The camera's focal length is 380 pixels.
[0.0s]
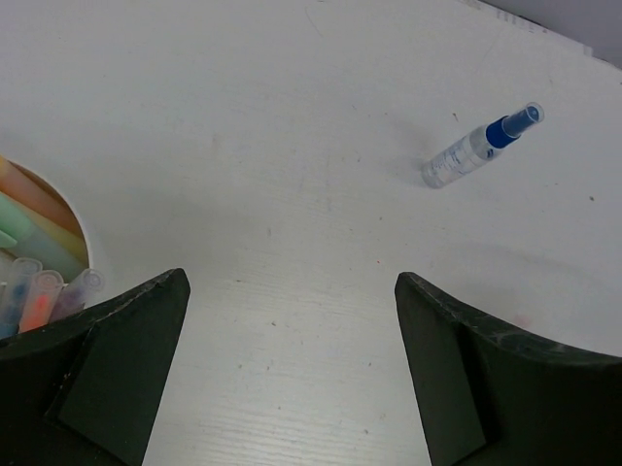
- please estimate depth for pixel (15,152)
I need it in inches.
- 11.8 inches
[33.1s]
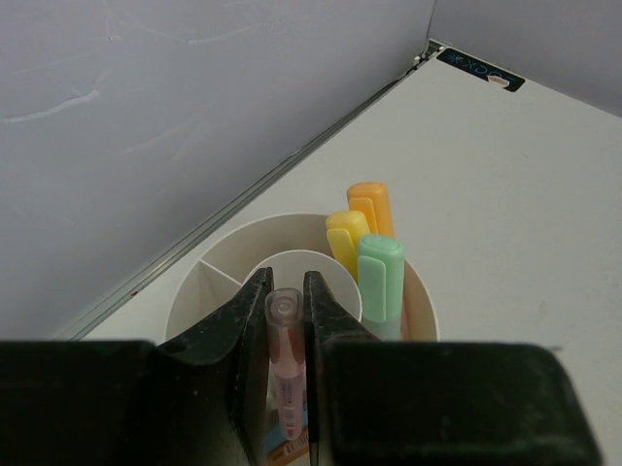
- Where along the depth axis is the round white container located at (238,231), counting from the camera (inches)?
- 9.5 inches
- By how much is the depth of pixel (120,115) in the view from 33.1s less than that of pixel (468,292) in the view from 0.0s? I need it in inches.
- 4.5 inches
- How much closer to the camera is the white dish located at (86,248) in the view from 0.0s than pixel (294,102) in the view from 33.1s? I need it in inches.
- 7.7 inches
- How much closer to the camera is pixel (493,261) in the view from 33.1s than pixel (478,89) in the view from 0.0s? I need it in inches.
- 4.8 inches
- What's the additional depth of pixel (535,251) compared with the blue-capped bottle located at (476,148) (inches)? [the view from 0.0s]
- 3.6 inches
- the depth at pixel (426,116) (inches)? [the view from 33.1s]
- 17.2 inches
